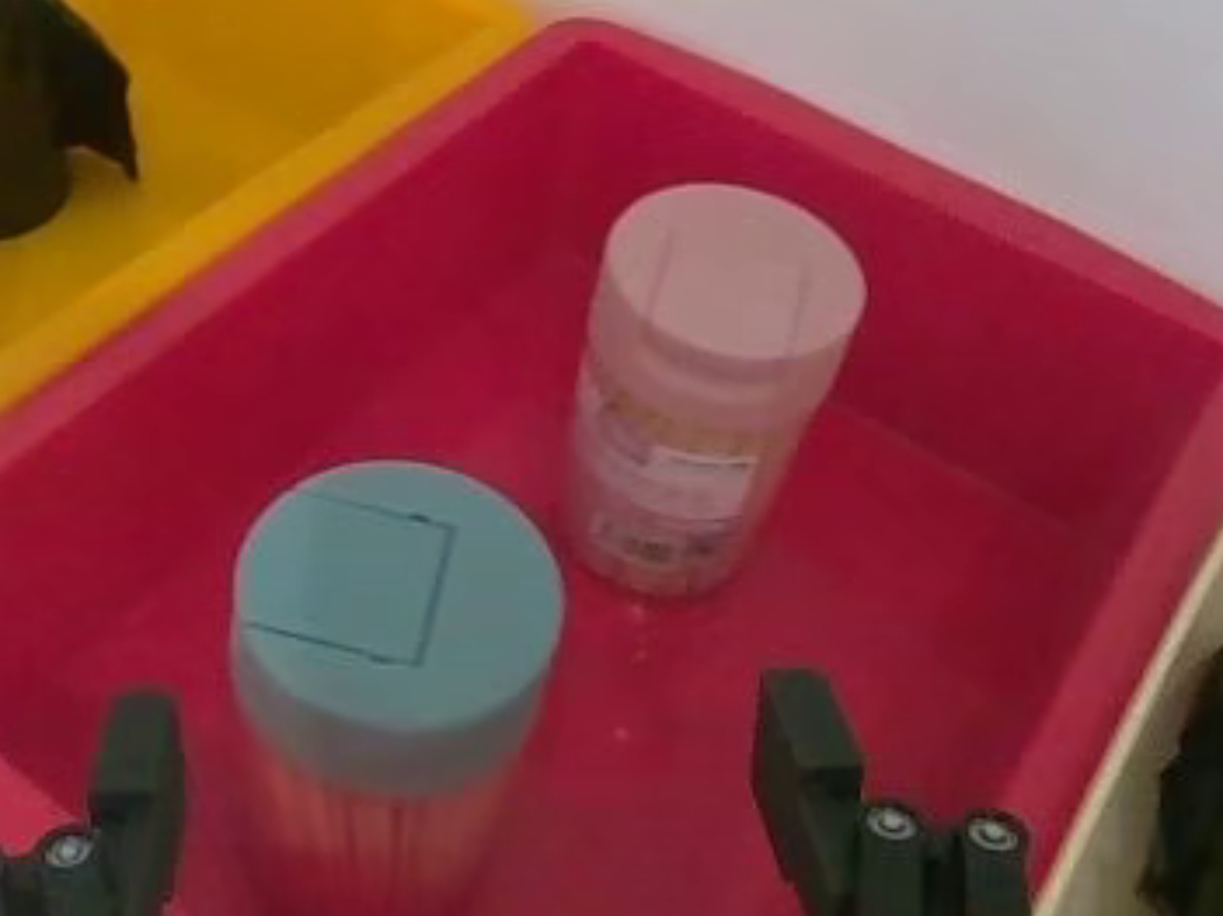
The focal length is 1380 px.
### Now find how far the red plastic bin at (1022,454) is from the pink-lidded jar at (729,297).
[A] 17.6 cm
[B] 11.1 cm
B

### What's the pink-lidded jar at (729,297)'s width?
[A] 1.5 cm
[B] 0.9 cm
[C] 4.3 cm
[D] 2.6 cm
C

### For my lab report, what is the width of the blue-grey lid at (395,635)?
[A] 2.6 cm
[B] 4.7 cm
B

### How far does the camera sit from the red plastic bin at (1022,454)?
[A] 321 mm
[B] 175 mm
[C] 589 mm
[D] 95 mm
A

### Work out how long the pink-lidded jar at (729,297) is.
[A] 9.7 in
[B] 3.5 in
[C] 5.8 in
B

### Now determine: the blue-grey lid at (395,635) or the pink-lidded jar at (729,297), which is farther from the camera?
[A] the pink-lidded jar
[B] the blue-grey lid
A

